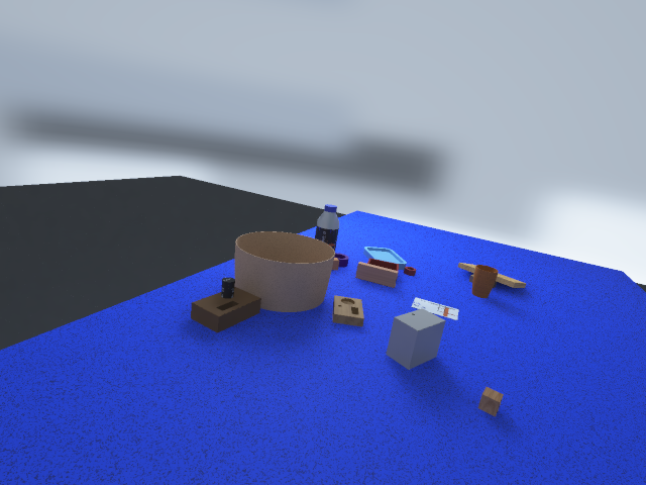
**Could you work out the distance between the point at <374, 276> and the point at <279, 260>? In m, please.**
0.208 metres

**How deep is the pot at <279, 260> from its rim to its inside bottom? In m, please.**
0.082 metres

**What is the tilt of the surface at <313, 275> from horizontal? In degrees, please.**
88 degrees

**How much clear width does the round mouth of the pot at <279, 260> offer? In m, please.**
0.176 metres

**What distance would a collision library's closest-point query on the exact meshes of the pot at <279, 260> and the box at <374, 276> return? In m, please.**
0.108 metres

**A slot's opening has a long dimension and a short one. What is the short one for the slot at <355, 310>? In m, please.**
0.012 metres

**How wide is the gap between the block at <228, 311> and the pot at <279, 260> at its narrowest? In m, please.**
0.008 metres

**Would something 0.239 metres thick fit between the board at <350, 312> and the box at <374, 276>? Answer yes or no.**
No

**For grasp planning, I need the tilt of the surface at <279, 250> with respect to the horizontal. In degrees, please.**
87 degrees

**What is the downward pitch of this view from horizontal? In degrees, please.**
16 degrees

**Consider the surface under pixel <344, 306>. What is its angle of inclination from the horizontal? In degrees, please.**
6 degrees

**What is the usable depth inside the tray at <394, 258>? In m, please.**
0.008 metres

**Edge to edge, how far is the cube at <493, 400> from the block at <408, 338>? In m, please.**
0.091 metres

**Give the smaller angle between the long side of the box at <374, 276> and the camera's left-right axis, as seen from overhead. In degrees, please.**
20 degrees

